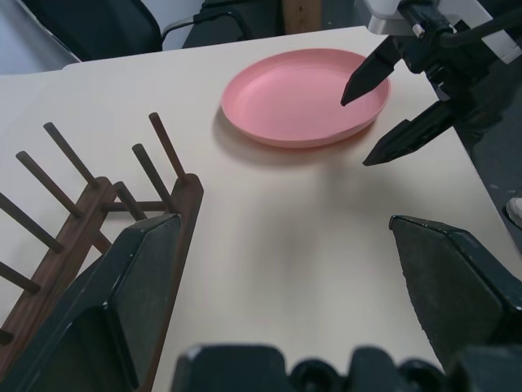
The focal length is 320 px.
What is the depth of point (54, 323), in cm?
5.8
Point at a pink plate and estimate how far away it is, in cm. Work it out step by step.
Position in the image: (281, 101)
Endpoints: (223, 98), (387, 98)
Apparent size = 387 − 223 = 164 px
Physical size ≈ 18.2 cm
Depth = focal length × physical size ÷ apparent size = 320 × 18.2 ÷ 164 = 35.5 cm
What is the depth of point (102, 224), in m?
0.298
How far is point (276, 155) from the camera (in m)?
0.325
